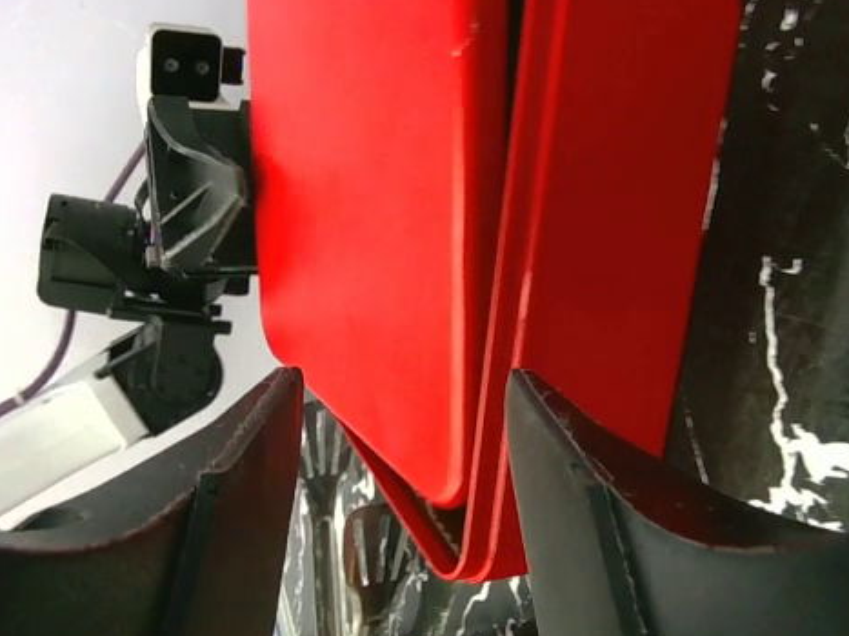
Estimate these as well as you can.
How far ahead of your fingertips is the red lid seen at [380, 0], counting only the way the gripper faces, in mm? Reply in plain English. Ignoring sideways offset, the red lid seen at [380, 0] is ahead of the fingertips along the gripper's axis by 112 millimeters.
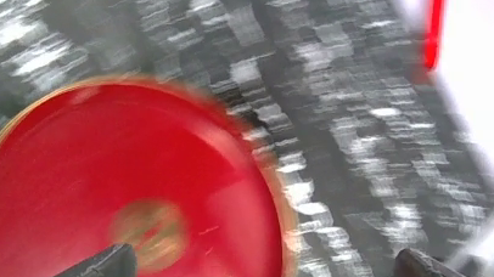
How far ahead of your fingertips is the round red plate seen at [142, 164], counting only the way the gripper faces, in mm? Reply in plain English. Ignoring sideways offset, the round red plate seen at [142, 164] is ahead of the fingertips along the gripper's axis by 238 millimeters.
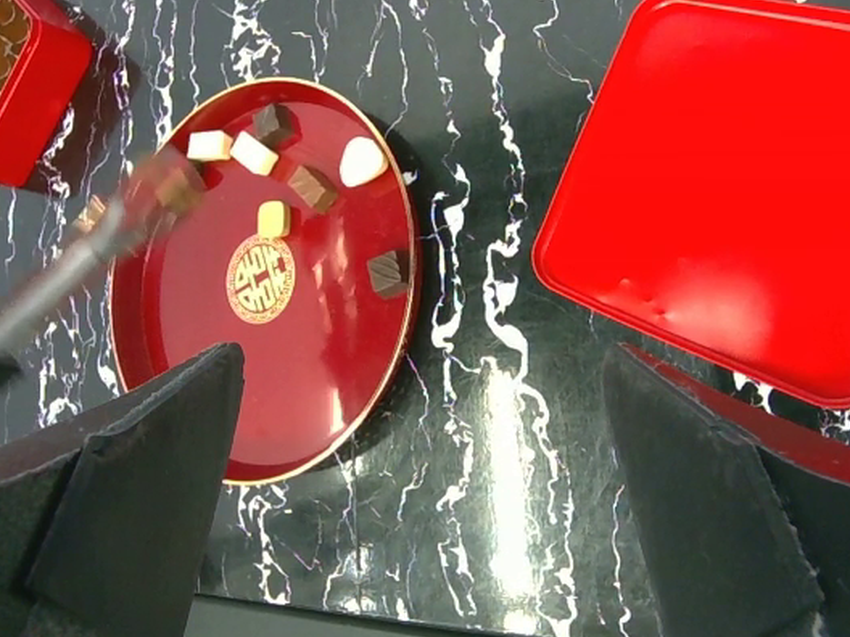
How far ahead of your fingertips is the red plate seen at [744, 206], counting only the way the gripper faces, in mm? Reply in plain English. Ignoring sideways offset, the red plate seen at [744, 206] is ahead of the fingertips along the gripper's axis by 160 millimeters.
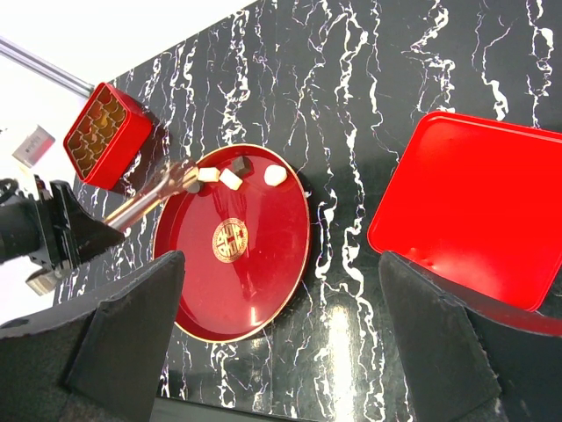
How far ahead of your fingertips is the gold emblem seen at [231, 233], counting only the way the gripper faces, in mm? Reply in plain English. Ignoring sideways offset, the gold emblem seen at [231, 233] is ahead of the fingertips along the gripper's axis by 245 millimeters.
